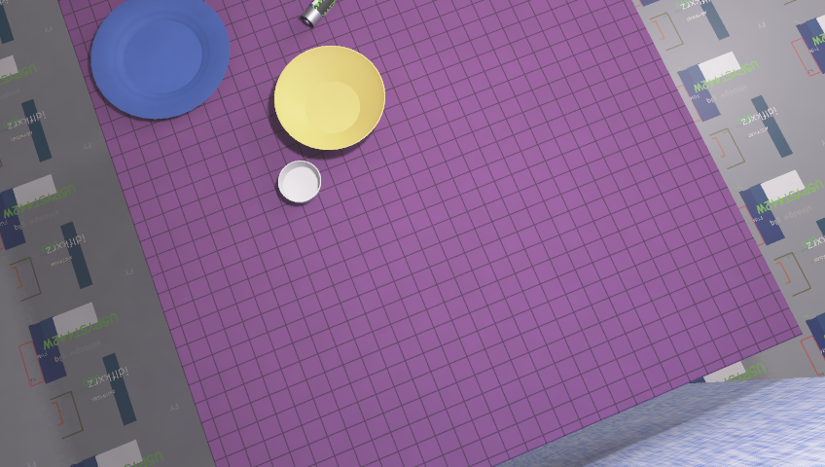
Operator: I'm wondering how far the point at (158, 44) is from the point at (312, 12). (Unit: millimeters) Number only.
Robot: 229
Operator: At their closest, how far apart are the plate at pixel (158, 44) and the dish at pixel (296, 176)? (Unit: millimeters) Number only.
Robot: 151
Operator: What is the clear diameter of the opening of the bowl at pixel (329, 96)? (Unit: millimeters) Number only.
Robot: 149
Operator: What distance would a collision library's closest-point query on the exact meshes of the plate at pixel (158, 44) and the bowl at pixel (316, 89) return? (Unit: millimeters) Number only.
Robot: 87
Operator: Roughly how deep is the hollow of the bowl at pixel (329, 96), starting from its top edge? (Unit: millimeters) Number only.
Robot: 37
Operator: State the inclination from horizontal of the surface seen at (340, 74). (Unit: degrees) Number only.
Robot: 41
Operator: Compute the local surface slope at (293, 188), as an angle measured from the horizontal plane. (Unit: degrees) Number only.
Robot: 0
